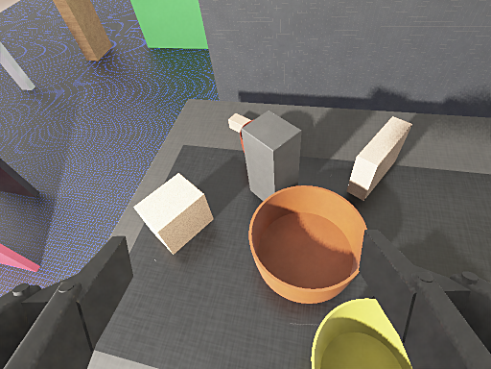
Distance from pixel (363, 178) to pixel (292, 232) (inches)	5
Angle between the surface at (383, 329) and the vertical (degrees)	10
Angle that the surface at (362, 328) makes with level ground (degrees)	79
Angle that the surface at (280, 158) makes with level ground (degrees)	90
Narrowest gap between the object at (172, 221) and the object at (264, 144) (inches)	3
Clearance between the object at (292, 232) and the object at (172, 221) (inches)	3
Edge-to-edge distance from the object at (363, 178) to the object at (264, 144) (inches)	3
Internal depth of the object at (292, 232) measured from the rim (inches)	2
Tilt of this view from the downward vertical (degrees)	38
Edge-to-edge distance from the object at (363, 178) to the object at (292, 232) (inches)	2
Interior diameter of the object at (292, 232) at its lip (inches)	5
